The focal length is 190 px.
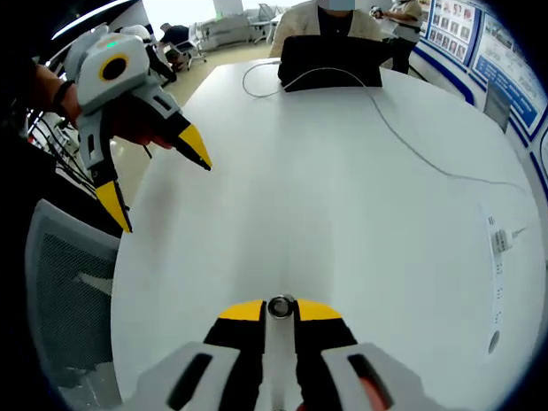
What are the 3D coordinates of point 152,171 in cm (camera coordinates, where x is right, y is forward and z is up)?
(-19.4, 25.0, 5.6)

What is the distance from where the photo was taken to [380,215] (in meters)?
0.179

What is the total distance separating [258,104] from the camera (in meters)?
0.291

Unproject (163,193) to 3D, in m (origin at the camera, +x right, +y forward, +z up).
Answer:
(-0.153, 0.226, 0.018)

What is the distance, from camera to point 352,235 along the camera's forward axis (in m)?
0.174

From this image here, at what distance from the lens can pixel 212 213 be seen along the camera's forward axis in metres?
0.202

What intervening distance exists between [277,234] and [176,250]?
0.116m

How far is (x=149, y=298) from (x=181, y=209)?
118 mm

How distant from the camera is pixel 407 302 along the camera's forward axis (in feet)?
0.437

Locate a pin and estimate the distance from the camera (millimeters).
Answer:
[281, 305], 103 millimeters

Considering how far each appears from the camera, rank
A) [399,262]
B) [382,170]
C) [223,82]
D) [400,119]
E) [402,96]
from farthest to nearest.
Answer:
1. [223,82]
2. [402,96]
3. [400,119]
4. [382,170]
5. [399,262]

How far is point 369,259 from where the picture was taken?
6.33 inches

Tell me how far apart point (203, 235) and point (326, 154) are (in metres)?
0.175

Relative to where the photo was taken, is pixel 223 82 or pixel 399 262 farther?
pixel 223 82

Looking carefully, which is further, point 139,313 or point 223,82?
point 223,82

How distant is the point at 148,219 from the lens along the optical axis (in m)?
0.211

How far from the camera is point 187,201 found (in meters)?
0.214

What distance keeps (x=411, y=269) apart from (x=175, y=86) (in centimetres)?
316.1
